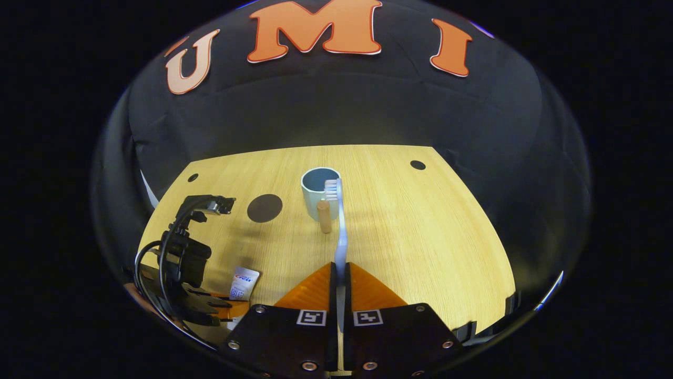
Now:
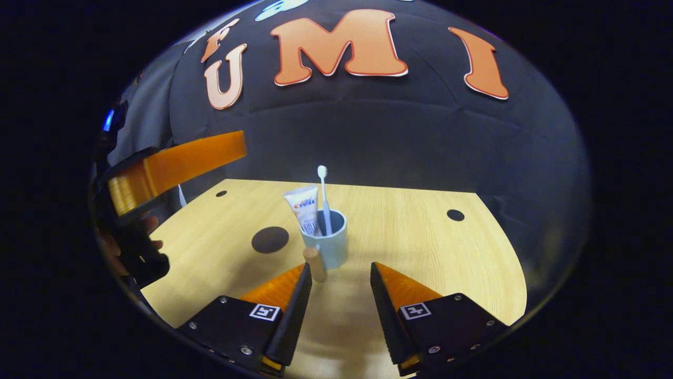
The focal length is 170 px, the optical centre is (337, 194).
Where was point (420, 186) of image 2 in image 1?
[383, 143]
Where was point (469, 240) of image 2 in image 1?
[433, 185]
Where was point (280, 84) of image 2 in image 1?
[253, 61]
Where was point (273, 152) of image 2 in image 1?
[242, 125]
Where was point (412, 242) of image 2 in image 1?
[388, 189]
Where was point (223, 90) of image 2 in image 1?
[186, 75]
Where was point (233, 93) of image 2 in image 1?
[198, 76]
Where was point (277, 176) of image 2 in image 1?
[247, 148]
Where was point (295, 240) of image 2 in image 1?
[290, 203]
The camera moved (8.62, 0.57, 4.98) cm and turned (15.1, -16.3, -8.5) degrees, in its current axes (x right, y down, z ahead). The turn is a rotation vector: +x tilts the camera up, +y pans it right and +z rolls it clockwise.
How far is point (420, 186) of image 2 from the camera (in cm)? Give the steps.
In image 1: (383, 143)
Lens distortion: too large to triangulate
Estimated depth ~ 49.4 cm
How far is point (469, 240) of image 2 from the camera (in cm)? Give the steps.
In image 1: (433, 185)
Lens distortion: too large to triangulate
Estimated depth ~ 28.9 cm
